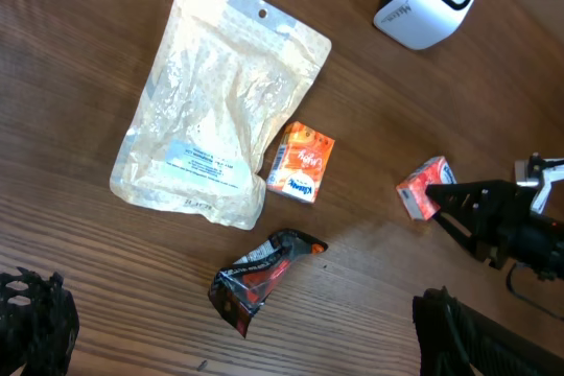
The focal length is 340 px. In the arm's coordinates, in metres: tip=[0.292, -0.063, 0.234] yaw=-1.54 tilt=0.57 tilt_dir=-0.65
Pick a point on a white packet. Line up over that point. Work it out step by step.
White packet: at (240, 59)
Spot straight below the gripper: (151, 216)
Error right in the picture ≈ 0.078 m
Error up in the picture ≈ 0.152 m
Picture right, in the arm's axes = (cos(yaw), sin(yaw)) = (cos(-1.54), sin(-1.54)) = (0.031, -1.000)
Picture up, in the arm's axes = (-sin(yaw), cos(yaw)) = (1.000, 0.031)
Move = error right × picture right + error up × picture up = 0.078 × (0.031, -1.000) + 0.152 × (1.000, 0.031) = (0.154, -0.073) m
New position = tip + move = (0.292, -0.063) + (0.154, -0.073) = (0.446, -0.136) m
Distance to move = √(0.154² + (-0.073)²) = 0.170 m
Already lined up (within 0.02 m)? 0.170 ≥ 0.02, so no
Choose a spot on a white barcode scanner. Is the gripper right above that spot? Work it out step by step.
White barcode scanner: at (419, 21)
Spot straight below the gripper: (151, 216)
Error right in the picture ≈ 0.291 m
Error up in the picture ≈ 0.222 m
Picture right, in the arm's axes = (cos(yaw), sin(yaw)) = (cos(-1.54), sin(-1.54)) = (0.031, -1.000)
Picture up, in the arm's axes = (-sin(yaw), cos(yaw)) = (1.000, 0.031)
Move = error right × picture right + error up × picture up = 0.291 × (0.031, -1.000) + 0.222 × (1.000, 0.031) = (0.231, -0.284) m
New position = tip + move = (0.292, -0.063) + (0.231, -0.284) = (0.523, -0.347) m
Distance to move = √(0.231² + (-0.284)²) = 0.366 m
Lined up (within 0.02 m)? 0.366 ≥ 0.02, so no
